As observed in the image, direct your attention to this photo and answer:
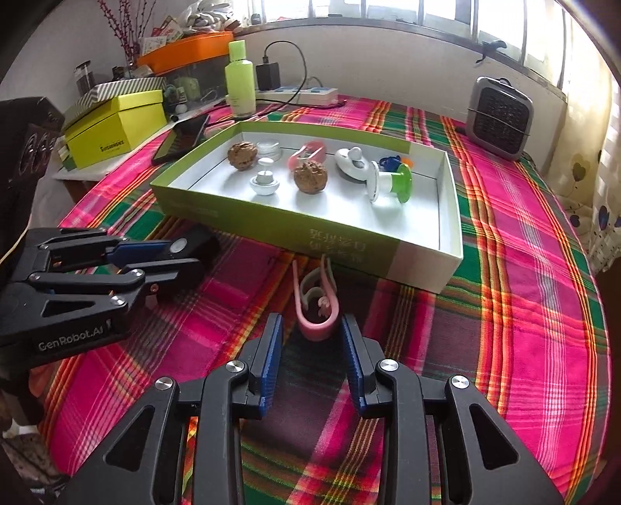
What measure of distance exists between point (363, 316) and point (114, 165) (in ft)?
1.637

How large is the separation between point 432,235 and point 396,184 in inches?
1.92

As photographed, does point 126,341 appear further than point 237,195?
No

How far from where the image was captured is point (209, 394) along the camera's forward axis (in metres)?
0.061

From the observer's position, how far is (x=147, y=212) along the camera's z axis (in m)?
0.206

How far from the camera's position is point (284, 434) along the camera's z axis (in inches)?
3.63

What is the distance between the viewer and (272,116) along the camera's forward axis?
0.349m

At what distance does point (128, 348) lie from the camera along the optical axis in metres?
0.118

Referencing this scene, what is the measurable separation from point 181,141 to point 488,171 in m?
0.452

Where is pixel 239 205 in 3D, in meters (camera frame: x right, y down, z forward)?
(-0.044, -0.035, 0.144)

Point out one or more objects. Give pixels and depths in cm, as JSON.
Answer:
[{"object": "pink clip", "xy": [316, 306], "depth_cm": 13.2}]

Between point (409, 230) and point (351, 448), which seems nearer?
point (351, 448)

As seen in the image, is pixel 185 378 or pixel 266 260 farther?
pixel 266 260

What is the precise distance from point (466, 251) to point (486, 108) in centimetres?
30.6

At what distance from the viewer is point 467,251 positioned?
0.156m

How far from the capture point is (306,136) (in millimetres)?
238

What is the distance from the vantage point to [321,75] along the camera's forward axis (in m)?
0.496

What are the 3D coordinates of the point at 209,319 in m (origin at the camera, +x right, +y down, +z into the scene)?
(-0.060, 0.035, 0.133)
